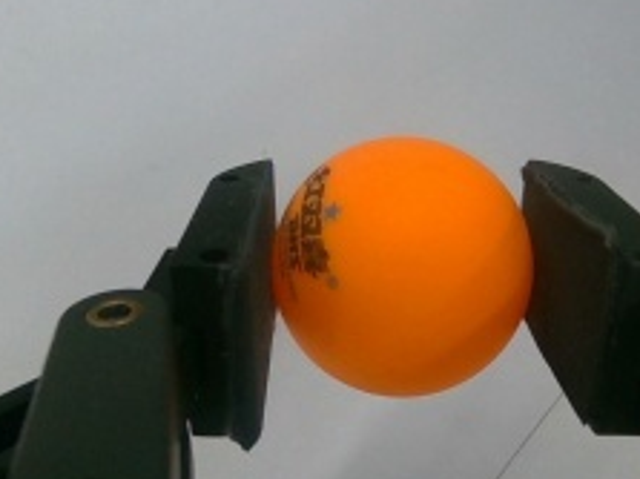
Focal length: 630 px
| farther of the point at <282, 90> and the point at <397, 348> | the point at <282, 90> |
| farther of the point at <397, 15> and the point at <21, 228> | the point at <397, 15> |
| farther of the point at <575, 377> and the point at <73, 414> | the point at <575, 377> |
